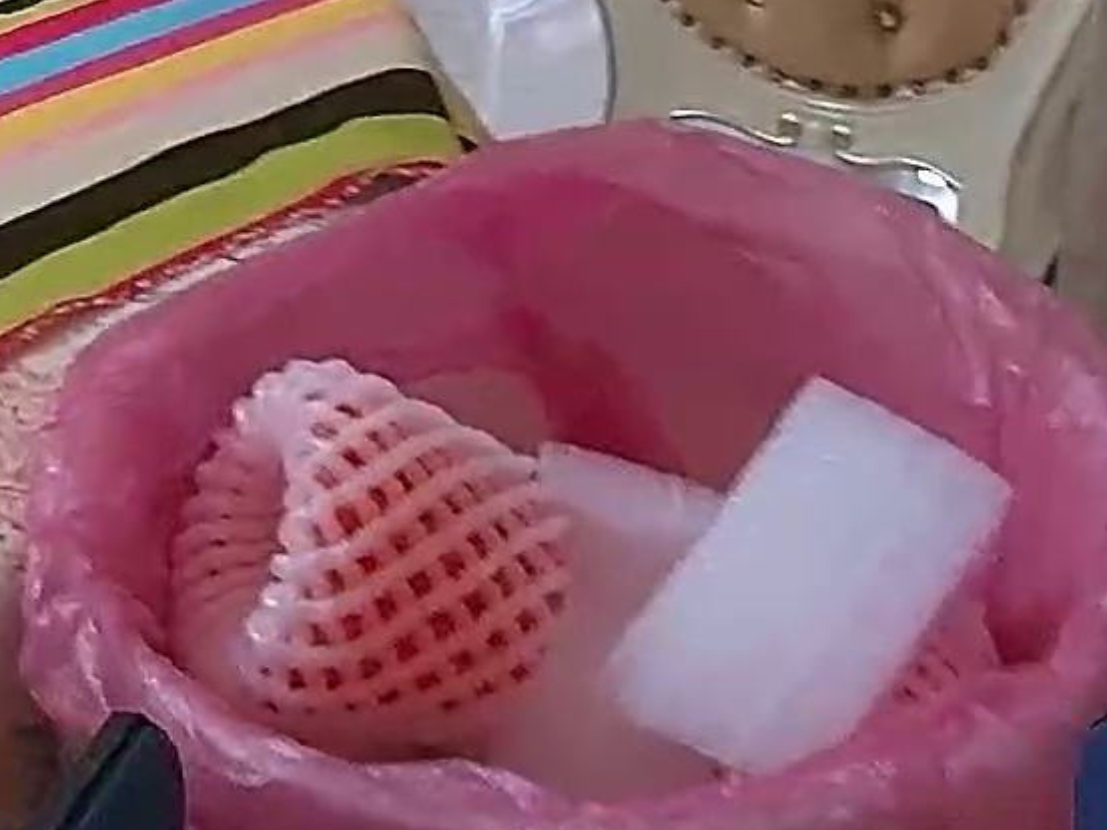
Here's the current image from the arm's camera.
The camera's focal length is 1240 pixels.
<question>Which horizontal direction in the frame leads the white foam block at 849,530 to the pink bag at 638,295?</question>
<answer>left</answer>
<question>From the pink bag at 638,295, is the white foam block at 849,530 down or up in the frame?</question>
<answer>down</answer>
